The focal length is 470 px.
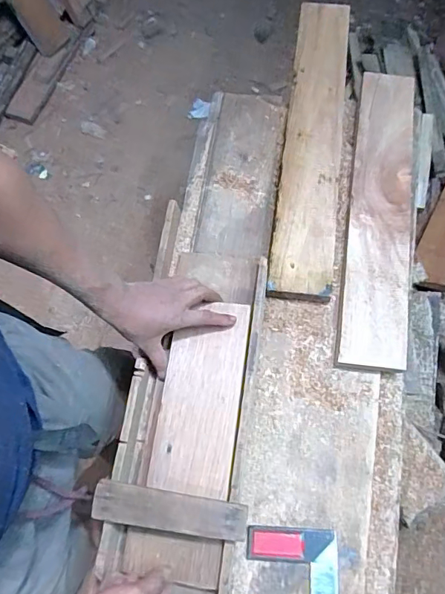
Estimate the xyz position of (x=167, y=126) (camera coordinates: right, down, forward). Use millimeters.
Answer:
(-200, -624, 1702)

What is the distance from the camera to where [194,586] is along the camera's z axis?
587mm

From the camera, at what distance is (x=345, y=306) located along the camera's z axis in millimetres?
763

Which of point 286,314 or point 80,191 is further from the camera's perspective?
point 80,191

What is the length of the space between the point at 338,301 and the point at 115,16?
5.700 feet

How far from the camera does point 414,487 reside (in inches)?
31.85

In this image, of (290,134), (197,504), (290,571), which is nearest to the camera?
(197,504)

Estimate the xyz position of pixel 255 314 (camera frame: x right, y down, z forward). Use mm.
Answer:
(48, 25, 669)

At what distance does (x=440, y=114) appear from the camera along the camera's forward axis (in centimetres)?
144.2

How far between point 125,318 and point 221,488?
0.249m

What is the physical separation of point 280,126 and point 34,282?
84.2 centimetres

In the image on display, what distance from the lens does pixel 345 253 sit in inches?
31.56

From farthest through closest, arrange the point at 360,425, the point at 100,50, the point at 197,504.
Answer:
the point at 100,50, the point at 360,425, the point at 197,504

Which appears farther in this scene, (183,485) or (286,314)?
(286,314)

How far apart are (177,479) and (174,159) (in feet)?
4.001

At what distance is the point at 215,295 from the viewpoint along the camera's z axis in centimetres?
68.7

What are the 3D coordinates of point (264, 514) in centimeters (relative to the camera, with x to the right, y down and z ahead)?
(6.1, 31.3, 67.6)

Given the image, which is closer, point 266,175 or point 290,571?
point 290,571

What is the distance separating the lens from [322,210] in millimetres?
812

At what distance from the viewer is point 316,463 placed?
700 millimetres

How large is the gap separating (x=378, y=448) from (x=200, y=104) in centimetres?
140.5

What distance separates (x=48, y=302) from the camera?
4.528ft

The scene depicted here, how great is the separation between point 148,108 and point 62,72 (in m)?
0.344
